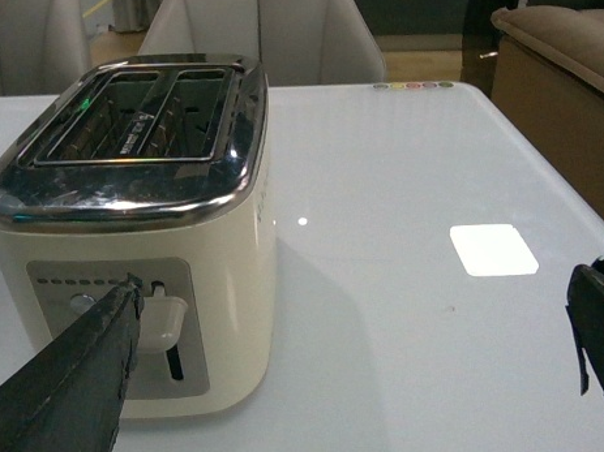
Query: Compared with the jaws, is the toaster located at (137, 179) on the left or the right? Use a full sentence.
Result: Horizontally, the toaster located at (137, 179) is offset from the gripper to the left.
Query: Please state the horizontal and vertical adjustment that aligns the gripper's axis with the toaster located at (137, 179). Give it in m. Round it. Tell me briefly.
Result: Move the gripper 0.09 meters left and 0.07 meters down.
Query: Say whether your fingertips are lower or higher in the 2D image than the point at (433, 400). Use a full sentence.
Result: In the 2D image, the fingertips appear higher than the point at (433, 400).
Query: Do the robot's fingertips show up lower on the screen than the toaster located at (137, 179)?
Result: Yes.
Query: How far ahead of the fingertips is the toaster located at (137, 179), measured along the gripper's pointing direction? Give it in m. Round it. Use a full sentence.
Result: Counting only the direction the gripper points, the toaster located at (137, 179) is ahead of the jaw tips by 0.15 meters.
